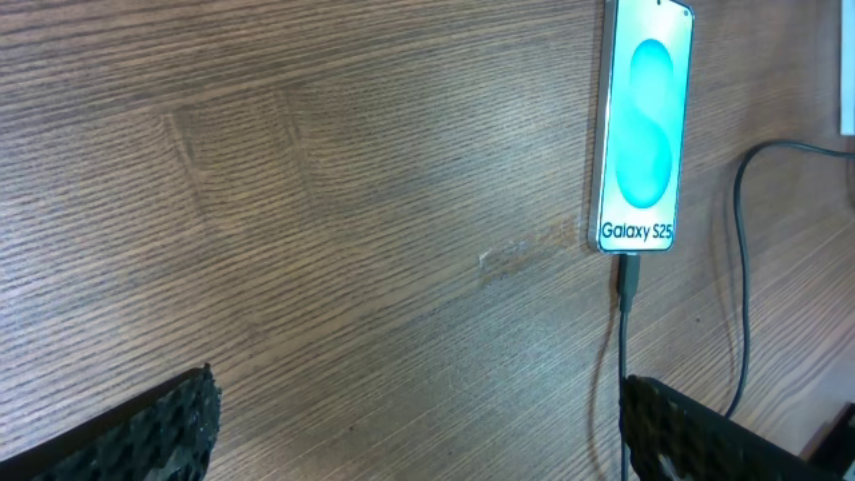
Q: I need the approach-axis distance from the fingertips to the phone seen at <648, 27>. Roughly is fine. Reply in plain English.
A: Ignoring sideways offset, the phone seen at <648, 27> is ahead of the fingertips along the approach axis by 19 centimeters.
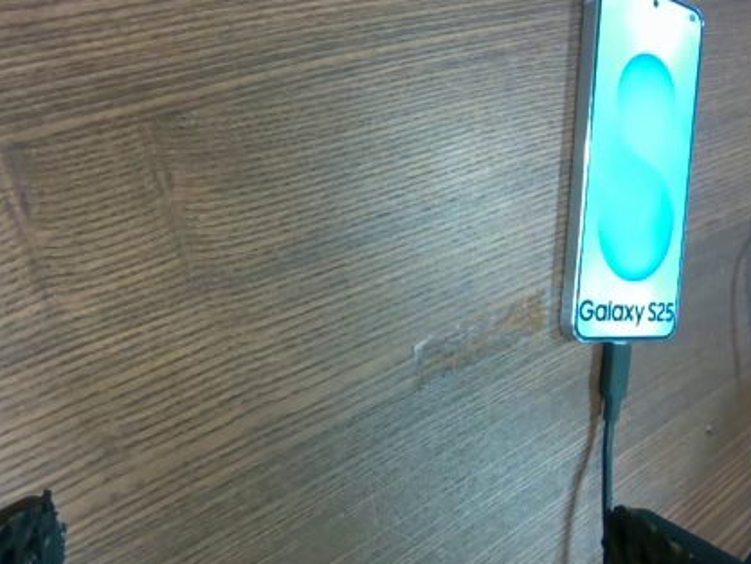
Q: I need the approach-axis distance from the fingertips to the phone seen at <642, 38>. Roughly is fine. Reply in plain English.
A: Ignoring sideways offset, the phone seen at <642, 38> is ahead of the fingertips along the approach axis by 19 centimeters.
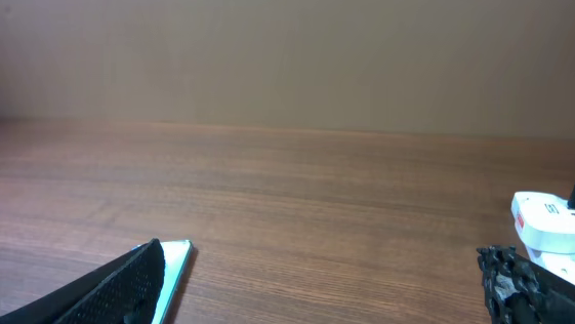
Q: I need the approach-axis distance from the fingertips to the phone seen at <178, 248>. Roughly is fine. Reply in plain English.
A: Ignoring sideways offset, the phone seen at <178, 248> is ahead of the fingertips along the approach axis by 20 centimeters.
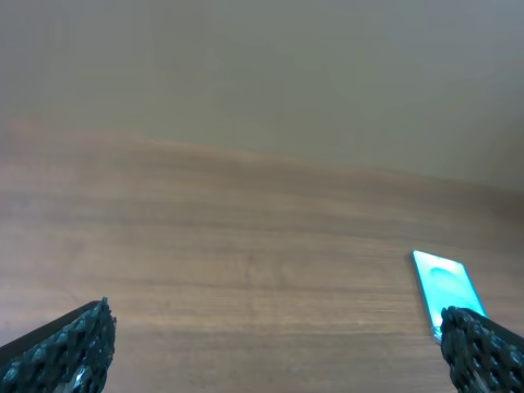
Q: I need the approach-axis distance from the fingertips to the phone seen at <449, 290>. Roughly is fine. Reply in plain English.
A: Ignoring sideways offset, the phone seen at <449, 290> is ahead of the fingertips along the approach axis by 24 centimeters.
